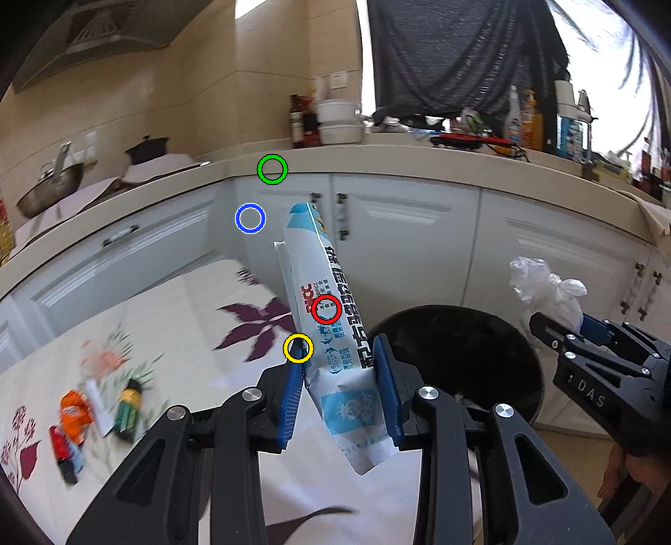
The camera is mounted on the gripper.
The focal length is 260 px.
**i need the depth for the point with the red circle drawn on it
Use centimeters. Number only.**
11.8

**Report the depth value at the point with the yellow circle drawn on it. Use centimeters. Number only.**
11.2

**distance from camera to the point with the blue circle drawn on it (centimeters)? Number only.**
80.9

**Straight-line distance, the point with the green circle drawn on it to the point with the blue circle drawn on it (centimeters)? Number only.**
22.7

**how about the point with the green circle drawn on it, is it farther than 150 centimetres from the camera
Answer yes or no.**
No.

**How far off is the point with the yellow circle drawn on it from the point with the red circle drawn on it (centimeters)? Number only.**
2.2

